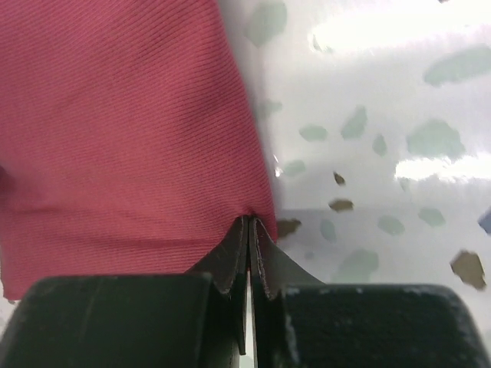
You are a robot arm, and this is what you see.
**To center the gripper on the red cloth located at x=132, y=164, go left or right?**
left

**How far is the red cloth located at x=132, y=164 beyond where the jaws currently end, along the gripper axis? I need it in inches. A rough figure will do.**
around 1 inch

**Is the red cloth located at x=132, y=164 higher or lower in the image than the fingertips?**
higher

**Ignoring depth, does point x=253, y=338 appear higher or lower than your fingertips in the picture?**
lower

